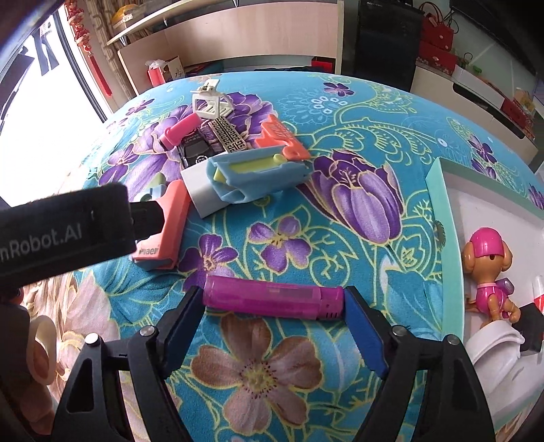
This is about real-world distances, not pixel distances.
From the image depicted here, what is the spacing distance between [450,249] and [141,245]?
0.707 ft

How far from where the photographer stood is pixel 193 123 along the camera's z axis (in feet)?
0.569

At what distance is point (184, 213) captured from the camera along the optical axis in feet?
0.491

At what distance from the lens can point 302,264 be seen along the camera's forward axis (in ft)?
0.431

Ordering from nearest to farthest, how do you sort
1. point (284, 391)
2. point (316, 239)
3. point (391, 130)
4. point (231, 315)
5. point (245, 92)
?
point (284, 391) < point (231, 315) < point (316, 239) < point (391, 130) < point (245, 92)

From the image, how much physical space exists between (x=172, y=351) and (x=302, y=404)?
0.260ft

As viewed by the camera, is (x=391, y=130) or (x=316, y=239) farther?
(x=391, y=130)

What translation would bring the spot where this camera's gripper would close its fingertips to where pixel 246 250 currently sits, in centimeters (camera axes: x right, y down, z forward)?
(-1.8, -2.5, 1.0)

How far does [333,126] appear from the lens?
0.638 ft

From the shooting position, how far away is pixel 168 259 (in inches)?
5.01

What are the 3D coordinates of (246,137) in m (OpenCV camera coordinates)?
(-0.026, -0.102, 0.204)

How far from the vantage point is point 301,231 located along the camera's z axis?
0.471 ft

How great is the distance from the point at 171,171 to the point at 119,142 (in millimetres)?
165

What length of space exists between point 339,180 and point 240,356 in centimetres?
15.0

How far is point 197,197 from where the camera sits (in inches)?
5.45

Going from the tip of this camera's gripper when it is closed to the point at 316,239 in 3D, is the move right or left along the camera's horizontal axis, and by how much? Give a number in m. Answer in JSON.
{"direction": "right", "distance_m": 0.029}

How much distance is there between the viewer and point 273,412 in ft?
0.287

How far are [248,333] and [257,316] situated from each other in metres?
0.012

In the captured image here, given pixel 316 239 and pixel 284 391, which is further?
pixel 316 239

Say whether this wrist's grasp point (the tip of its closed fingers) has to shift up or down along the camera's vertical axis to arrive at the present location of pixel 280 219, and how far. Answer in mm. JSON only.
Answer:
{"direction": "up", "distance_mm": 47}

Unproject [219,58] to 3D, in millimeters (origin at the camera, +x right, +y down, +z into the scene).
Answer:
(-370, -1250, 1056)

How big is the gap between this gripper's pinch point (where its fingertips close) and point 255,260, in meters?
0.023

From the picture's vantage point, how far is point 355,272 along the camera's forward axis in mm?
125

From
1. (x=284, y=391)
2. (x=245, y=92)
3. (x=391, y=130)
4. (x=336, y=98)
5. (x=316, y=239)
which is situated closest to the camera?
(x=284, y=391)

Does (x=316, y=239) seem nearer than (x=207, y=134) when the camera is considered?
Yes

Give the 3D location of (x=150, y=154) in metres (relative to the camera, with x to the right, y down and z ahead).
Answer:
(-0.146, -0.097, 0.209)

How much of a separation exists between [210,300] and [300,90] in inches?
11.04
